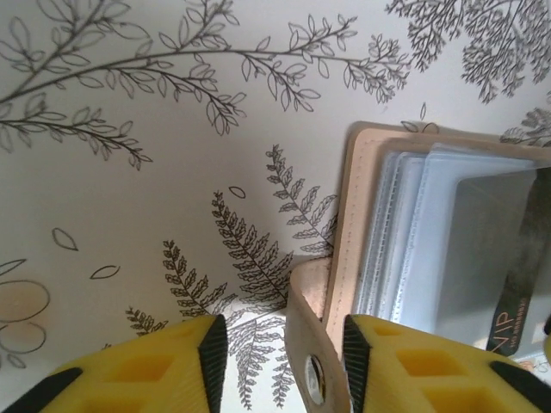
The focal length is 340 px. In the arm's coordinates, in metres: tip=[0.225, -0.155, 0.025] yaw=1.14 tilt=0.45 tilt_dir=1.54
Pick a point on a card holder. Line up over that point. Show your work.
Card holder: at (344, 224)
Going straight down, the gripper lands at: (284, 329)
Gap right in the image ≈ 0.025 m
Gap up in the image ≈ 0.024 m
Image right, in the arm's axes = (cos(yaw), sin(yaw)) = (cos(1.14), sin(1.14)) = (0.418, 0.909)
Image up, in the arm's axes = (-sin(yaw), cos(yaw)) = (-0.909, 0.418)
Move = gap right × image right + gap up × image up = 0.025 × (0.418, 0.909) + 0.024 × (-0.909, 0.418) = (-0.011, 0.033) m
New position = tip + move = (0.225, -0.155) + (-0.011, 0.033) = (0.214, -0.122) m
Distance to move = √((-0.011)² + 0.033²) = 0.035 m
Lined up before the move (within 0.02 m)? 0.035 ≥ 0.02, so no
